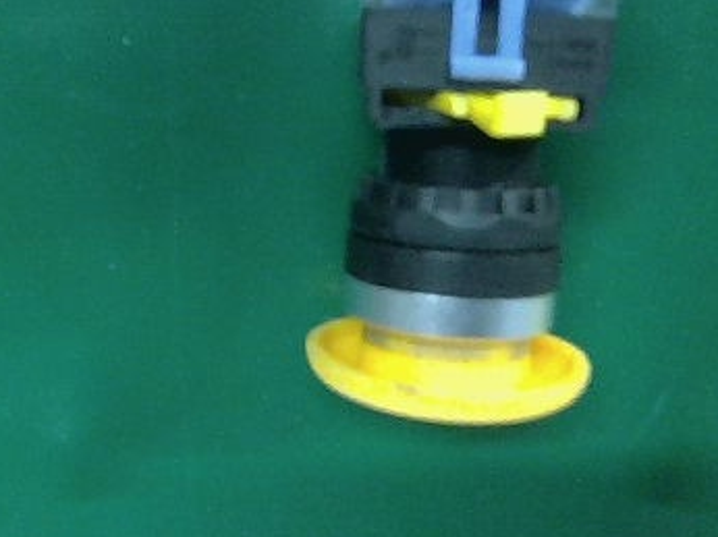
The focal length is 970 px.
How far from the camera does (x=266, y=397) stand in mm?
150

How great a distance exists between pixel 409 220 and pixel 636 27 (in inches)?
1.81

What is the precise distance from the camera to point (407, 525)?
6.17 inches

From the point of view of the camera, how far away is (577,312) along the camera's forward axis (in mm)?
151

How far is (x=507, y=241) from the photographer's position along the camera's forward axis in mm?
127

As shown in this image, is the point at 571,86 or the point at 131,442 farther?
the point at 131,442

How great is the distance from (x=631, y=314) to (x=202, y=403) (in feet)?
0.22

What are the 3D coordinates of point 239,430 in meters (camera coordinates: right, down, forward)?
(-0.019, 0.025, 0.151)

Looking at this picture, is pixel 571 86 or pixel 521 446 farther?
pixel 521 446

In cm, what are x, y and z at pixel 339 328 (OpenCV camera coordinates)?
(-0.3, 0.9, 14.4)

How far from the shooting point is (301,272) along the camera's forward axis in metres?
0.15

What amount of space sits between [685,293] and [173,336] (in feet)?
0.26

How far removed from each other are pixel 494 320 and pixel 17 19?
0.259ft

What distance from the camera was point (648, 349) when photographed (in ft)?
0.50

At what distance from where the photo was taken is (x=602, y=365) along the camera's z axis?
15.3 centimetres

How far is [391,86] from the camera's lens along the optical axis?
12.9cm

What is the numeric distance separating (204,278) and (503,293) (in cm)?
4.6

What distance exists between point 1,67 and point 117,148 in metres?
0.02

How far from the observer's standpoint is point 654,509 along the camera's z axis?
0.521 feet

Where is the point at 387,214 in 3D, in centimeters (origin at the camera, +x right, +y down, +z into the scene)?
(0.4, -0.7, 13.0)
